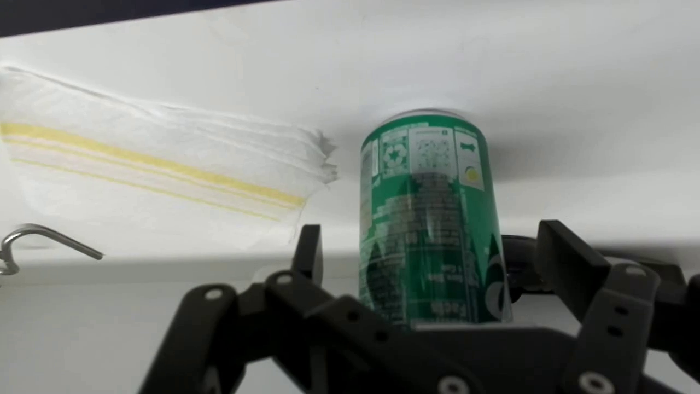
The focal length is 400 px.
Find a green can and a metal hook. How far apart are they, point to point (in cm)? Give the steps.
Green can: pixel (429, 208), depth ≈ 14.7 cm
Metal hook: pixel (54, 235), depth ≈ 30.8 cm
Gap in the image plane ≈ 26.0 cm
Depth gap = 30.8 − 14.7 = 16.1 cm
Distance = √(gap in the image plane² + depth gap²) = √(26.0² + 16.1²) = 30.6 cm
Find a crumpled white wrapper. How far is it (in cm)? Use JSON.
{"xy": [147, 169], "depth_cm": 21.4}
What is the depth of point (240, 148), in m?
0.195
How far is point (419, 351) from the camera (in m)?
0.078
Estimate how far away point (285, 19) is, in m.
0.128
